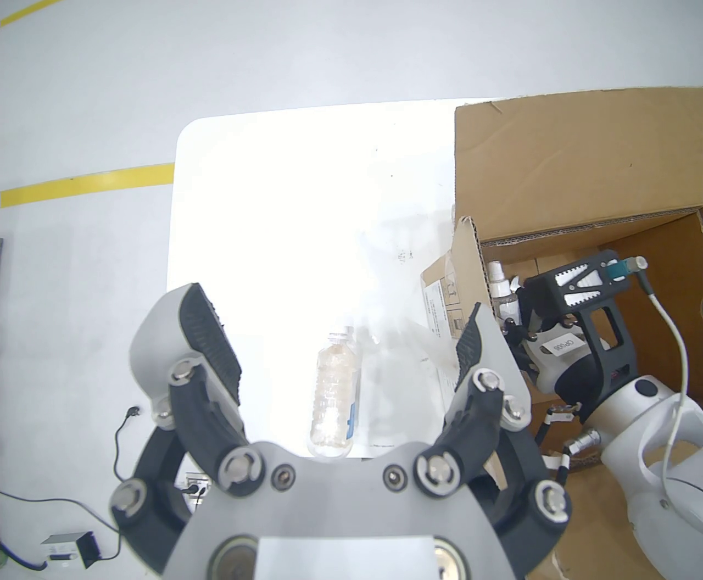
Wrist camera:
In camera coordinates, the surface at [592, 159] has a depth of two hundred twenty-nine millimetres.
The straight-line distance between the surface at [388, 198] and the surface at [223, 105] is one thousand two hundred millimetres.
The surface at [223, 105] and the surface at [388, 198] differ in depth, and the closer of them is the surface at [388, 198].
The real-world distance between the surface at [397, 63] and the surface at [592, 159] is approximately one thousand three hundred thirty-five millimetres.
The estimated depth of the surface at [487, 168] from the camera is two hundred thirty-six millimetres.
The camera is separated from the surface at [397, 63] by one thousand one hundred seventy millimetres.
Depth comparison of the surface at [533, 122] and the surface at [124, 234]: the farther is the surface at [124, 234].
